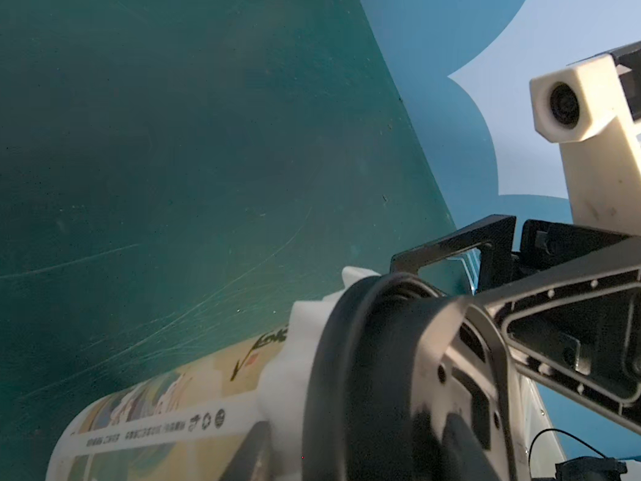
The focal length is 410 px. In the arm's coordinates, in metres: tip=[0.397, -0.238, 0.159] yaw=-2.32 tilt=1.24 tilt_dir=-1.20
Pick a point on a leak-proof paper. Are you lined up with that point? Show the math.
Leak-proof paper: pixel (303, 322)
Spot straight below the gripper: (358, 413)
Error right in the image ≈ -0.009 m
Error up in the image ≈ 0.019 m
Image right, in the arm's axes = (cos(yaw), sin(yaw)) = (cos(-2.32), sin(-2.32)) = (-0.681, -0.732)
Image up, in the arm's axes = (-sin(yaw), cos(yaw)) = (0.732, -0.681)
Move = error right * image right + error up * image up = -0.009 * (-0.681, -0.732) + 0.019 * (0.732, -0.681) = (0.020, -0.006) m
Goal = tip + move = (0.397, -0.238) + (0.020, -0.006) = (0.417, -0.244) m
Length of the move = sqrt(0.020^2 + (-0.006)^2) = 0.021 m
Lined up (within 0.02 m)? 0.021 >= 0.02, so no
